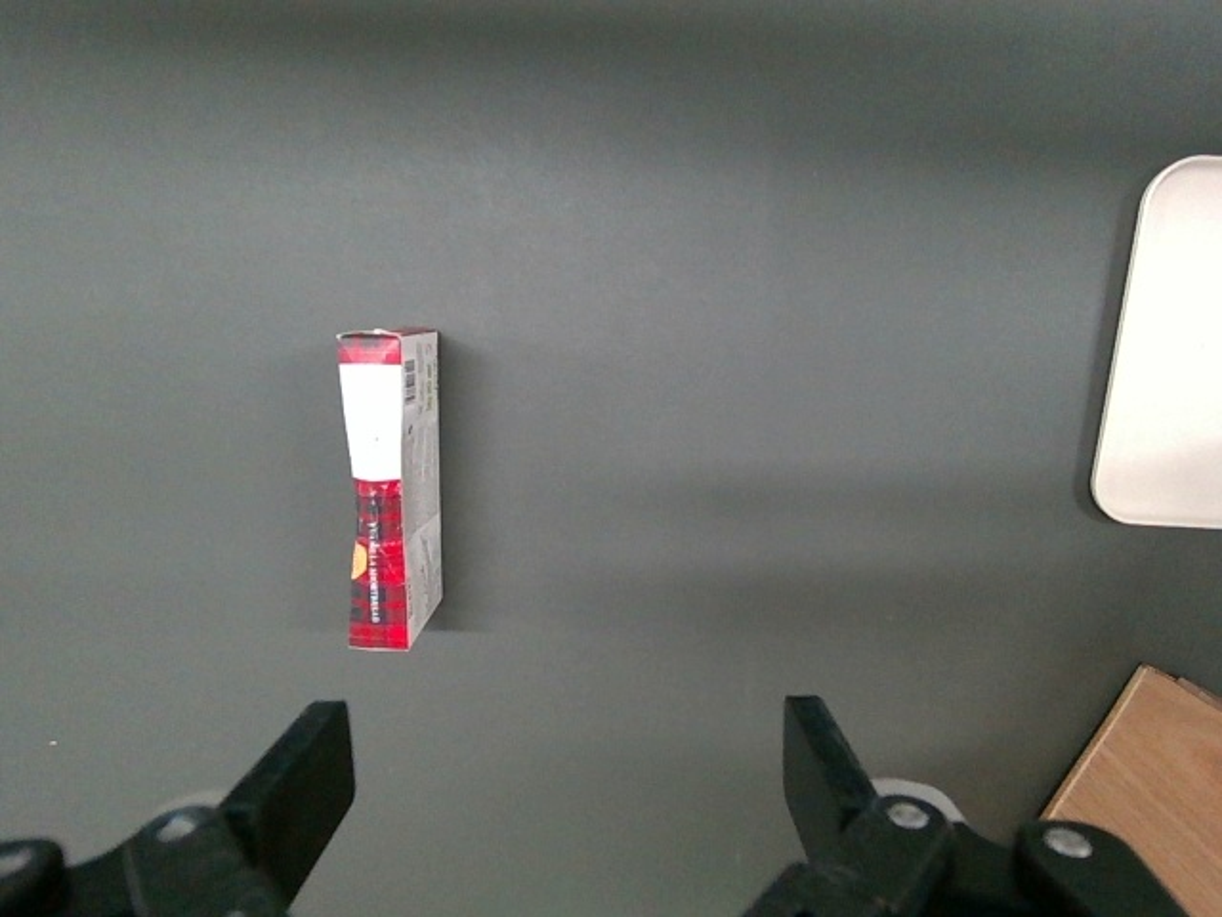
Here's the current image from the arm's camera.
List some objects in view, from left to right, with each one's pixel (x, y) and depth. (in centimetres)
- red and white box: [388, 379], 43.7 cm
- brown wooden block: [1150, 776], 54.1 cm
- white tray: [1159, 449], 54.7 cm

